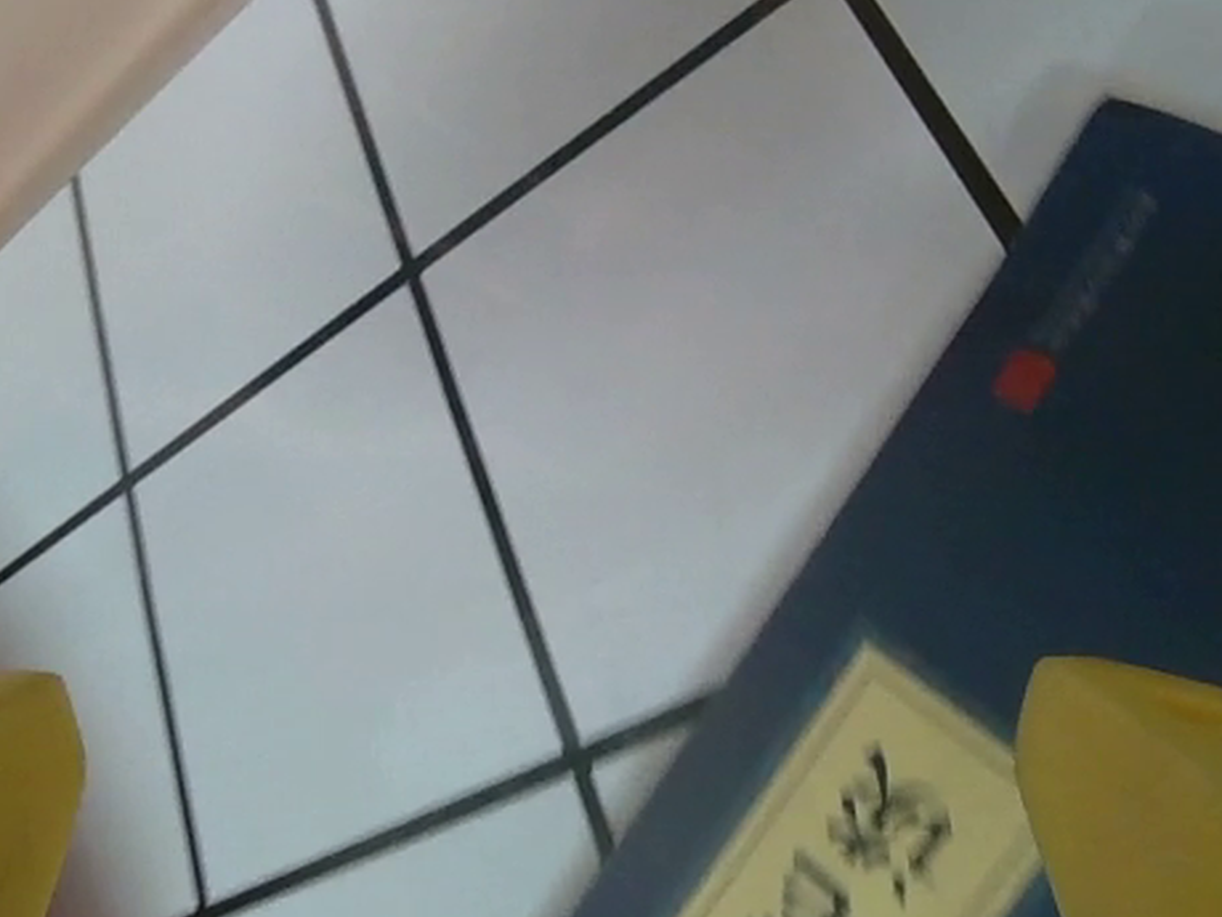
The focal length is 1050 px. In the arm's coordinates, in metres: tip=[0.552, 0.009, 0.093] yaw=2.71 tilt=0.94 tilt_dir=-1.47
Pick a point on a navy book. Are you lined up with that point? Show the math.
Navy book: at (1175, 511)
Spot straight below the gripper: (820, 699)
Error right in the image ≈ 0.046 m
Error up in the image ≈ 0.021 m
Image right, in the arm's axes = (cos(yaw), sin(yaw)) = (cos(2.71), sin(2.71)) = (-0.908, 0.418)
Image up, in the arm's axes = (-sin(yaw), cos(yaw)) = (-0.418, -0.908)
Move = error right × image right + error up × image up = 0.046 × (-0.908, 0.418) + 0.021 × (-0.418, -0.908) = (-0.051, 0.000) m
Target = tip + move = (0.552, 0.009) + (-0.051, 0.000) = (0.501, 0.009) m
Distance to move = √((-0.051)² + 0.000²) = 0.051 m
Lined up (within 0.02 m)? 0.051 ≥ 0.02, so no
